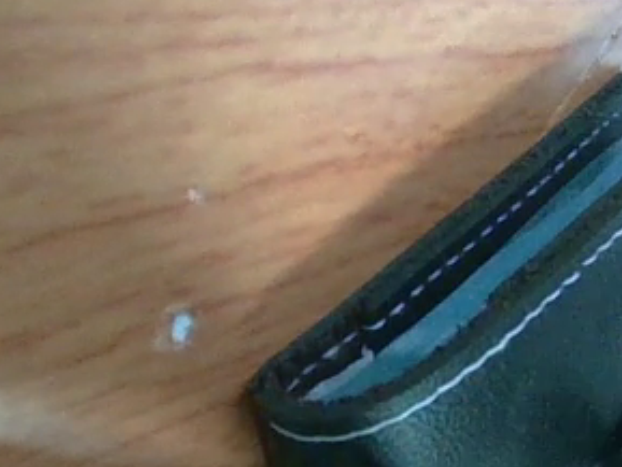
sensor-to-point at column 85, row 265 distance: 6cm
camera-to-point at column 229, row 261 distance: 7cm
nearer item, the point at column 143, row 422 vs the point at column 519, row 44: The point at column 143, row 422
lens-to-point at column 366, row 293 distance: 9cm
